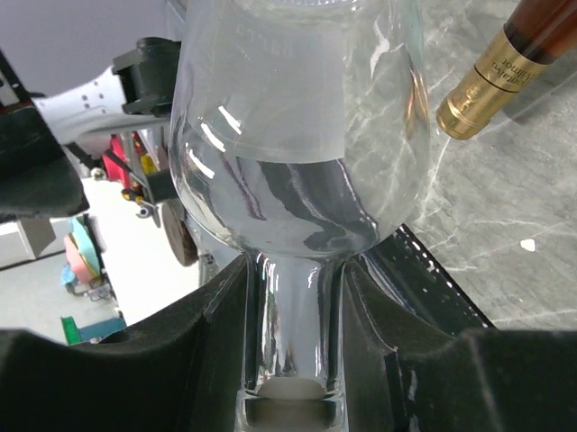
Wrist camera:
dist point (393, 245) to point (82, 245)? (in centimetres) Number only.
331.6
dist point (59, 387) to point (503, 91)? (in centimetres) Number only.
21.9
dist point (10, 207) to point (444, 46)? (in centimetres) Number only.
29.5
